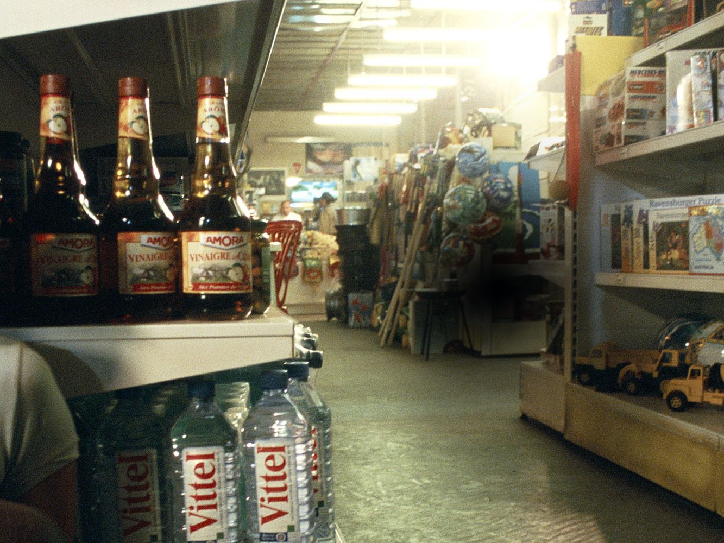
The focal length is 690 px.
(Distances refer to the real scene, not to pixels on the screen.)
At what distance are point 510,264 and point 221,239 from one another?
588 centimetres

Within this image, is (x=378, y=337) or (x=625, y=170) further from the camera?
(x=378, y=337)

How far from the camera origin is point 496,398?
4809 millimetres

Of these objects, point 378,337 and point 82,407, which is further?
point 378,337

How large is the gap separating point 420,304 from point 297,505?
6164 millimetres

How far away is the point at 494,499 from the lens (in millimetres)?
2863

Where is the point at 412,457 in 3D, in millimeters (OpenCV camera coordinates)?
(245, 916, 3444)

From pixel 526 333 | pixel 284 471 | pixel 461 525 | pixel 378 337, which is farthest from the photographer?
pixel 378 337

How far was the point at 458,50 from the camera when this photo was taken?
11.5 metres

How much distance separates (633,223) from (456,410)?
170 cm

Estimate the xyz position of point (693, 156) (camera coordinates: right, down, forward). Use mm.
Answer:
(1594, -557, 3478)

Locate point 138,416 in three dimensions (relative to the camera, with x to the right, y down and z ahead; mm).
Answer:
(-351, 228, 1066)

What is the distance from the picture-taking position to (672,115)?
2992 millimetres

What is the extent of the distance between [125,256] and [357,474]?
94.7 inches

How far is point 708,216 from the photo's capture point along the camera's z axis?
282 centimetres

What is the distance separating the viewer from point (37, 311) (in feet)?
3.30

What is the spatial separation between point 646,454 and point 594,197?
4.19 ft

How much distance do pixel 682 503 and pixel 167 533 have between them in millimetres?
2404

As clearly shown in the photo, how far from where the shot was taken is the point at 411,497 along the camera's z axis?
114 inches

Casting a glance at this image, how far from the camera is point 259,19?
1.41 meters

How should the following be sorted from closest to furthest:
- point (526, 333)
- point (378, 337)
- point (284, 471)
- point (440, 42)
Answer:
point (284, 471)
point (526, 333)
point (378, 337)
point (440, 42)

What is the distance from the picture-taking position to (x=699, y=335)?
10.3 ft
